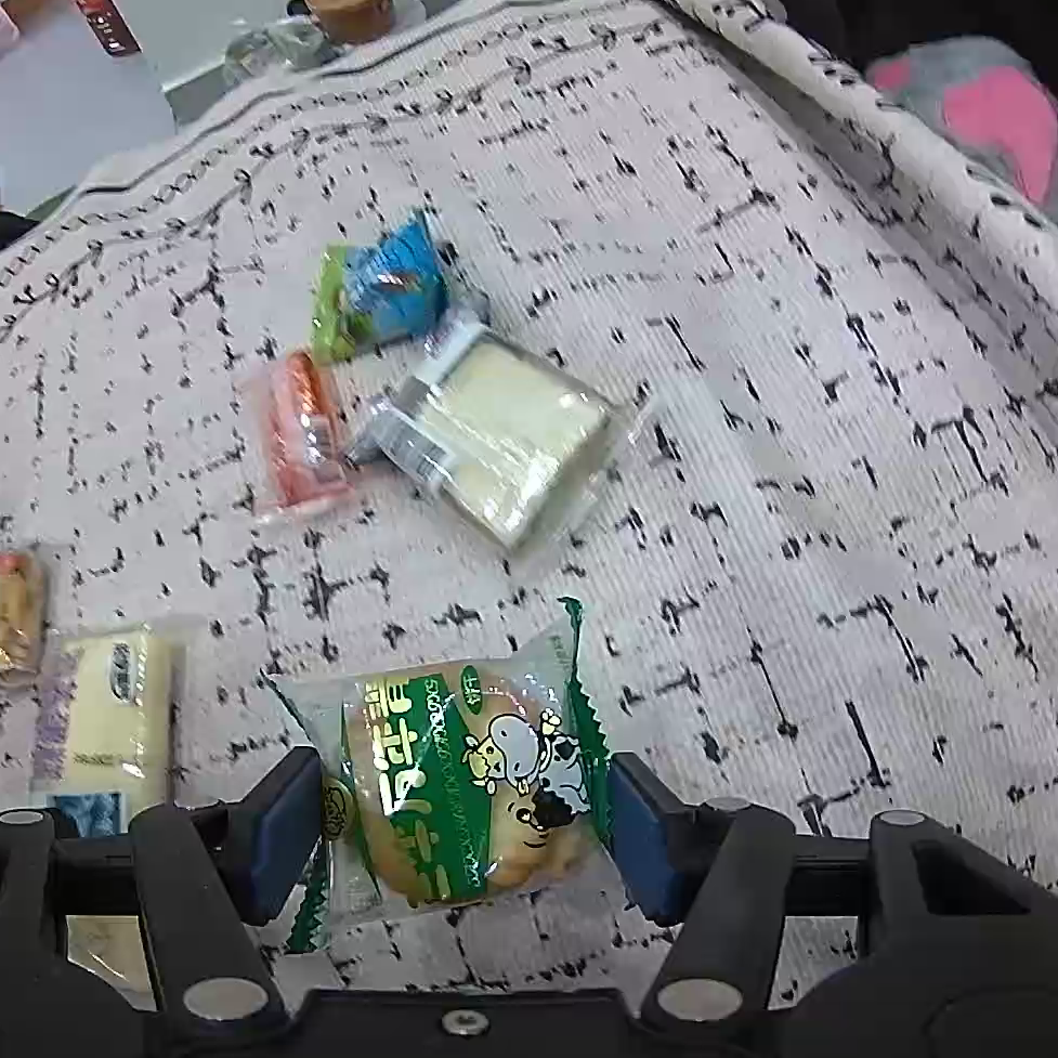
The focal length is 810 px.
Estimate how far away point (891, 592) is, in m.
0.205
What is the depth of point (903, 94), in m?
0.238
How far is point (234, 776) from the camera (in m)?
0.243
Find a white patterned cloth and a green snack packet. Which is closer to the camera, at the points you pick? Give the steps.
White patterned cloth: at (926, 535), depth ≈ 21.1 cm
Green snack packet: at (469, 769), depth ≈ 13.6 cm
Compare the depths: 13.6 < 21.1
Closer: green snack packet
